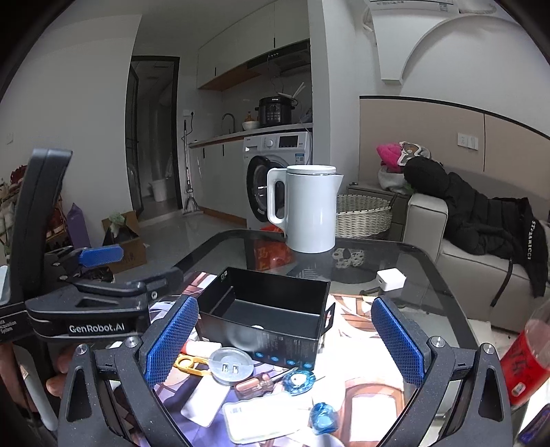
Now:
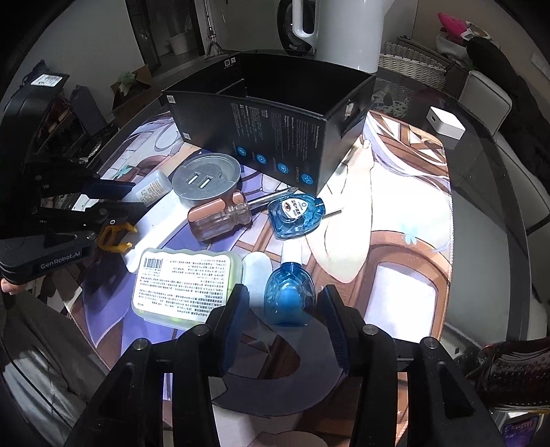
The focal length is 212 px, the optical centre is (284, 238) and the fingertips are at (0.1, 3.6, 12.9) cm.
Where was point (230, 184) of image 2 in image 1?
[251, 369]
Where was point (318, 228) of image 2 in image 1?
[313, 387]
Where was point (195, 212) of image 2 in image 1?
[241, 387]
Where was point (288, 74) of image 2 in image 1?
[271, 286]
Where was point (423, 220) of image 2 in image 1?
[375, 364]
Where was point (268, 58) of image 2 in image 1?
[252, 273]
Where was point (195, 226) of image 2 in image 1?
[240, 394]
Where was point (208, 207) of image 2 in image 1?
[249, 384]
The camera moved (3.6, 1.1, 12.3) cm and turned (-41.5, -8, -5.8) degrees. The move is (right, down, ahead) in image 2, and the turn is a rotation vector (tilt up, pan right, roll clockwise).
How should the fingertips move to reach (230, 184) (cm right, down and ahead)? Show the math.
In image 1: (251, 369)
Lens distortion: too large to triangulate
Estimated depth ~ 15.2 cm
Right of the camera ~ -4.1 cm
Down from the camera ~ -4.1 cm
Offset = (right, down, depth) - fingertips = (-4.1, -4.1, 15.2) - (0.1, 3.6, 12.9) = (-4.2, -7.7, 2.3) cm
Between the fingers? no
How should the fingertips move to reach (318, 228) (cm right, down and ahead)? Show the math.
In image 1: (313, 387)
Lens distortion: too large to triangulate
Estimated depth ~ 15.5 cm
Right of the camera = (x - centre x) * depth / focal length = (318 - 284) * 15.5 / 212 = 2.5 cm
Down from the camera = (y - centre y) * depth / focal length = (228 - 238) * 15.5 / 212 = -0.7 cm
Offset = (right, down, depth) - fingertips = (2.5, -0.7, 15.5) - (0.1, 3.6, 12.9) = (2.4, -4.3, 2.6) cm
Between the fingers? no
